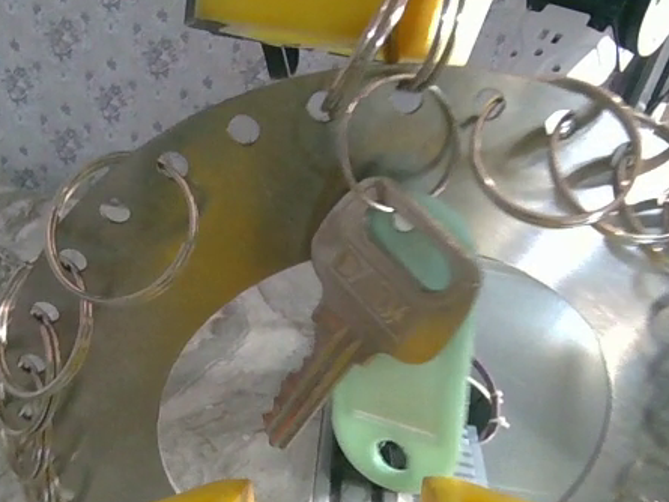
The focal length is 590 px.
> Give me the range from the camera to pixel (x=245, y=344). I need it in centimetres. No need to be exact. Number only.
52
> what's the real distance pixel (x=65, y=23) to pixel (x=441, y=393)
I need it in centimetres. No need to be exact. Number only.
73
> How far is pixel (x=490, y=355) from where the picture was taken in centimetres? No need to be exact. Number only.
58
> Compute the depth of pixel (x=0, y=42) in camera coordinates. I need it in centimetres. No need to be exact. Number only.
70
